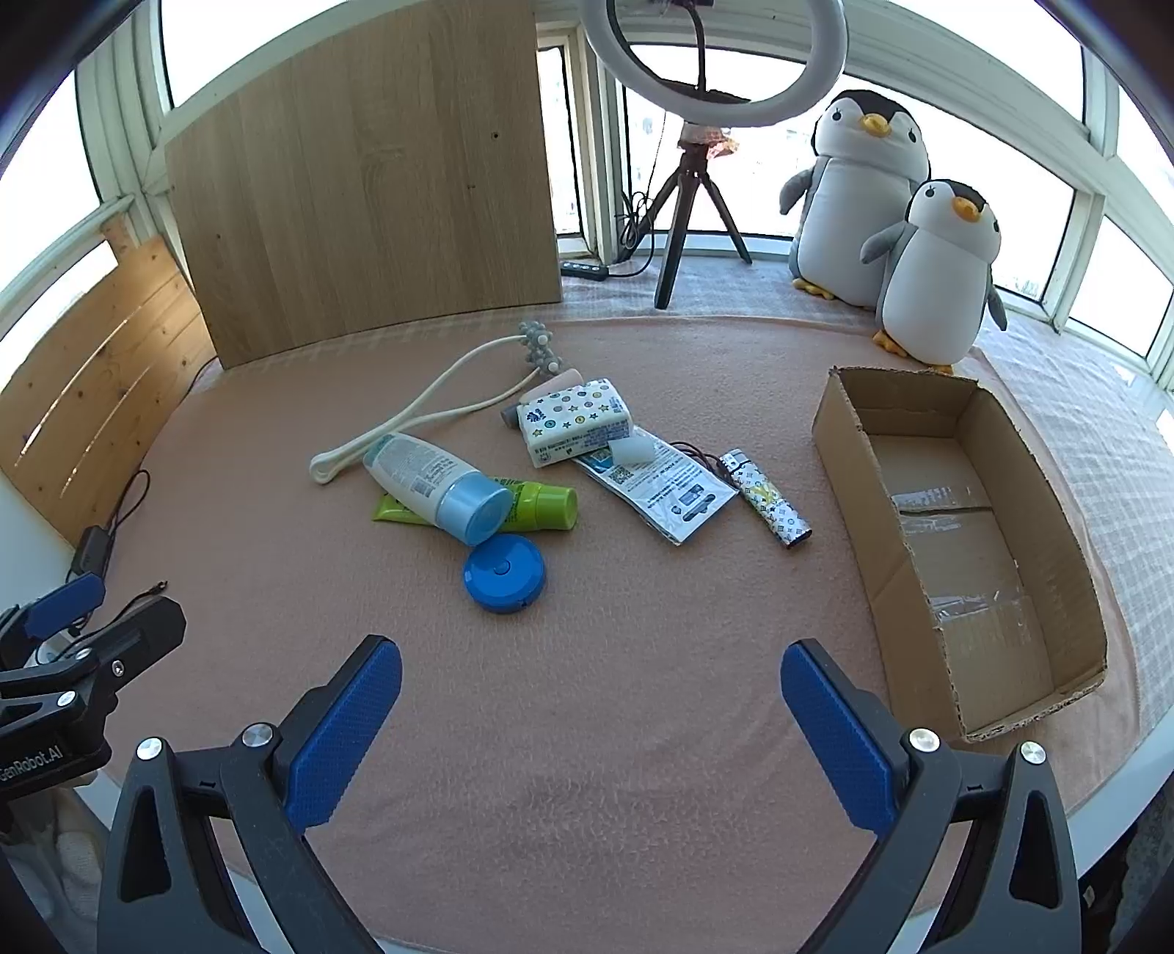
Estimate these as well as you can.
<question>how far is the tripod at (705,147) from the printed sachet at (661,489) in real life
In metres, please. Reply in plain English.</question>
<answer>In the real scene, the printed sachet and the tripod are separated by 0.390 m, point to point.</answer>
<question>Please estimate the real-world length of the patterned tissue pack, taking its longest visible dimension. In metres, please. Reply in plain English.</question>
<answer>Based on the photo, the length of the patterned tissue pack is estimated at 0.076 m.</answer>
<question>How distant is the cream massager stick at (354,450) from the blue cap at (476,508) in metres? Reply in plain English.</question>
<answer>The blue cap and the cream massager stick sit about 0.161 m from each other.</answer>
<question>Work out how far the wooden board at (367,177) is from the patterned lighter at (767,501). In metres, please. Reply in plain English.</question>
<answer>The vector from the wooden board to the patterned lighter has a length of 0.527 m.</answer>
